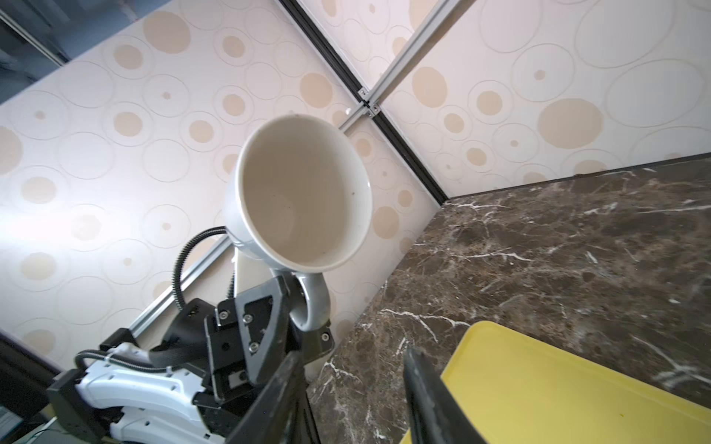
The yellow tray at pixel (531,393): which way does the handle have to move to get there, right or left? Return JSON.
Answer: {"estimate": "right"}
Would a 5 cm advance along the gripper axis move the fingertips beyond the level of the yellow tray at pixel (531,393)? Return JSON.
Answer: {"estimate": false}
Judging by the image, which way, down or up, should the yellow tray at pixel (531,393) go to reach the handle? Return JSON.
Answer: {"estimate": "up"}
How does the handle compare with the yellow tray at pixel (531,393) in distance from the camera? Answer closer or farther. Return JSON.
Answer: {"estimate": "closer"}
